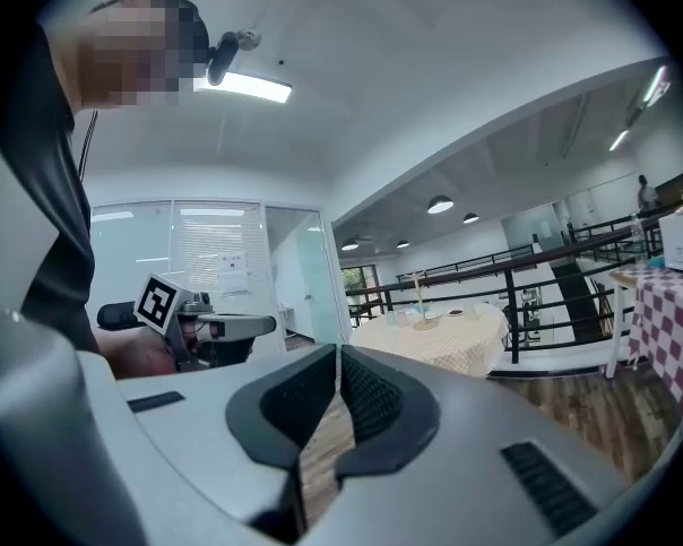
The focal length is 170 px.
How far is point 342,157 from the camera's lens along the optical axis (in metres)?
2.506

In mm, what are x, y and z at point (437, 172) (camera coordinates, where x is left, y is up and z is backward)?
(-2703, 2804, -3981)

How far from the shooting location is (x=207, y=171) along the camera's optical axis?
5.673 ft

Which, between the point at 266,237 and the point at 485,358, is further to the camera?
the point at 266,237

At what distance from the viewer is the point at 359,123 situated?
2102 mm

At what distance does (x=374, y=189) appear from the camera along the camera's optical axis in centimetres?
204.9

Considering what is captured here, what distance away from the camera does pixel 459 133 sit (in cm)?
111.0

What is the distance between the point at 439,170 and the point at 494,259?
389.0cm

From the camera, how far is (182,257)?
4.845 feet

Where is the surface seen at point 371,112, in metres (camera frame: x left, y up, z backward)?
(-0.446, 2.335, -1.883)

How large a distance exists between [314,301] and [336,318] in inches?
25.74

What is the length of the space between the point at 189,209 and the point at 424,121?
290.5cm

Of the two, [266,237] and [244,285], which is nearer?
[244,285]

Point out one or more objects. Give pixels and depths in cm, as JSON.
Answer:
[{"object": "table", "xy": [441, 340], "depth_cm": 72.8}]

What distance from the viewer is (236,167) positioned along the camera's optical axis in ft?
6.466

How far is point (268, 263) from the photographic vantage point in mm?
2067

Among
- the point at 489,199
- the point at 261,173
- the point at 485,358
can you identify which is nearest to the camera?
the point at 485,358

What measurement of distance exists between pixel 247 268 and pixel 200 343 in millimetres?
1971
